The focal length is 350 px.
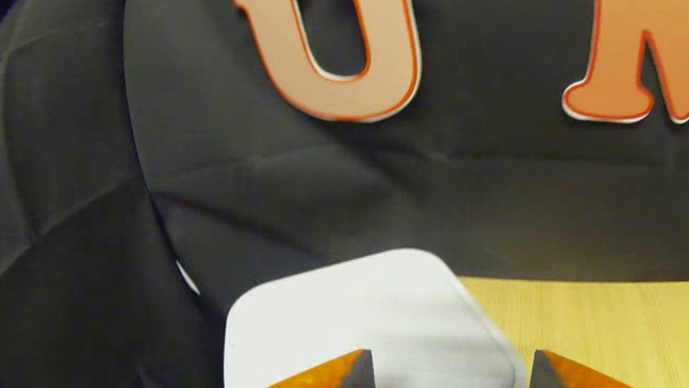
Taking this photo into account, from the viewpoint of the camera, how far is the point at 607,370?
0.323 meters

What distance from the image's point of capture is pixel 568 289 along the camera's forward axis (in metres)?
0.501

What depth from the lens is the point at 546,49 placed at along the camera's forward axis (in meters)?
0.311

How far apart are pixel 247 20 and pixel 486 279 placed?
652 mm

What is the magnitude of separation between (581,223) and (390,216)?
30.7 cm

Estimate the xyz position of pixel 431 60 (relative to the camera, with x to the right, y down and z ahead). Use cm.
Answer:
(9.6, -18.7, 37.8)

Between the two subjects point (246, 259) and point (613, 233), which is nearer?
point (613, 233)

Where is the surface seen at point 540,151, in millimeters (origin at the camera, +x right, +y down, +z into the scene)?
(250, -67, 386)

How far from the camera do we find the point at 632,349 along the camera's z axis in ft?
1.095

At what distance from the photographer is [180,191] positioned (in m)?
0.728

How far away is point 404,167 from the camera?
48.5 cm

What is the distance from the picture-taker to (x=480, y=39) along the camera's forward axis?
1.117 ft

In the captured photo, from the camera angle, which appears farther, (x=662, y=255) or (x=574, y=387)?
(x=662, y=255)

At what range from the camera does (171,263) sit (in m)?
0.769

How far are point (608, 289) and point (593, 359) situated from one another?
185 millimetres

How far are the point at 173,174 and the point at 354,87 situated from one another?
499mm

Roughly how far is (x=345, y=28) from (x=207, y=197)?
0.484 meters

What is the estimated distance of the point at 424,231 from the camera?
54.3 centimetres

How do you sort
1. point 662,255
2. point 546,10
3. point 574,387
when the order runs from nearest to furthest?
point 574,387, point 546,10, point 662,255

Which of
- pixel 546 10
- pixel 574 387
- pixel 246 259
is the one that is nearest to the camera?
pixel 574 387

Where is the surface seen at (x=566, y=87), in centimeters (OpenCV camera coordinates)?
(25.1, -15.2, 32.5)

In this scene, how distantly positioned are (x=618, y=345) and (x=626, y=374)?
65mm

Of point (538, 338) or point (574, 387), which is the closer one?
point (574, 387)
